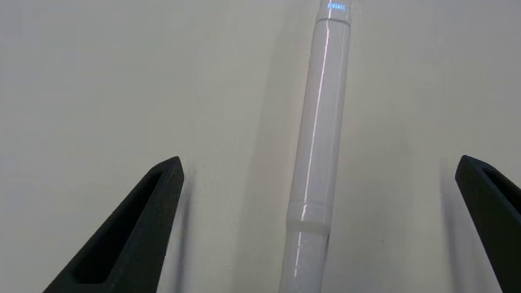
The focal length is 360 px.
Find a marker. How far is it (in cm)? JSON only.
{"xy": [317, 145], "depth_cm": 14.1}
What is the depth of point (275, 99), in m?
0.157
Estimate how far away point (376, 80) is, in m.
0.163
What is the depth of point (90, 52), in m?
0.162
